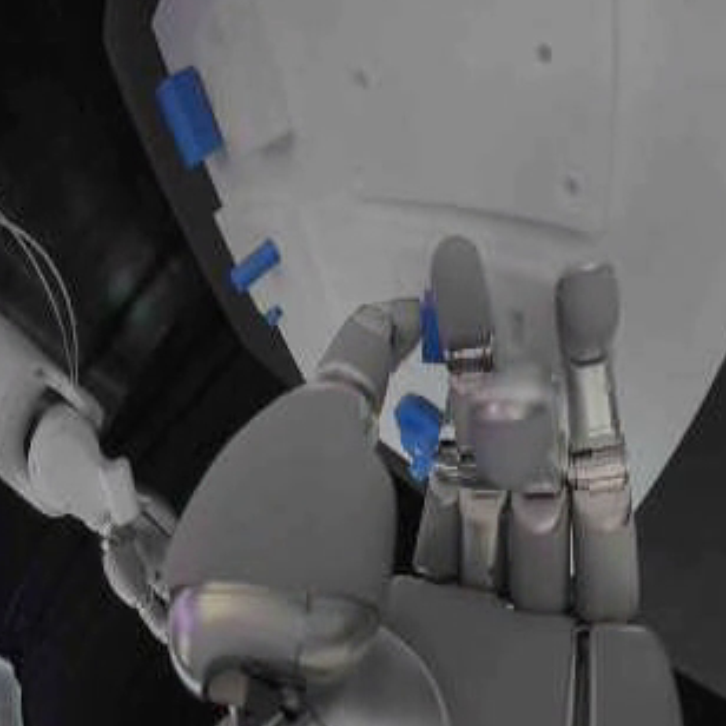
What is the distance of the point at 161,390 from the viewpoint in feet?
4.120

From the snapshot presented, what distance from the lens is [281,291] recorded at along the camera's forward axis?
0.911ft

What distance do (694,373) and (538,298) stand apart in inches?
2.37

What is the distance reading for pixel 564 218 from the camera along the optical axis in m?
0.079

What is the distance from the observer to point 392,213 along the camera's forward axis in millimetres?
137

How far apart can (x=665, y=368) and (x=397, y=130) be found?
11.7 cm

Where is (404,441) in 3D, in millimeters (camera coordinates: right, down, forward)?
(29, 45, 225)

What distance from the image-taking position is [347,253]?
0.180 metres

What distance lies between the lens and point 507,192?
8.9cm

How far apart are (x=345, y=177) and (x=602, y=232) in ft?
0.368

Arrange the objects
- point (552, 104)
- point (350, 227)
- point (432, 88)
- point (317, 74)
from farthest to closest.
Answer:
point (350, 227)
point (317, 74)
point (432, 88)
point (552, 104)

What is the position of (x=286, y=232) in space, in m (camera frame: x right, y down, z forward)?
(-0.053, -0.071, 0.211)

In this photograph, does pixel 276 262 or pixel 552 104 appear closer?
pixel 552 104

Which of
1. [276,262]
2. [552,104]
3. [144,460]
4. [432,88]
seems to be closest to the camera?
[552,104]

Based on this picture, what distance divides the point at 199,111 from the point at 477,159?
21.5 cm

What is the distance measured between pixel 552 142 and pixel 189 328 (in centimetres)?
138.1

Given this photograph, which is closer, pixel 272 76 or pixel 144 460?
pixel 272 76

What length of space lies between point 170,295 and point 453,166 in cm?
126.3

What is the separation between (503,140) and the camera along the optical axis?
8.1 cm

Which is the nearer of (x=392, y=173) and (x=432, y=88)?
(x=432, y=88)

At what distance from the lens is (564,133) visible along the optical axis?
0.067 meters

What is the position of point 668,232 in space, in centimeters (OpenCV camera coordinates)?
(8.2, -3.2, 6.0)

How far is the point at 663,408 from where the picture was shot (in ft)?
0.276
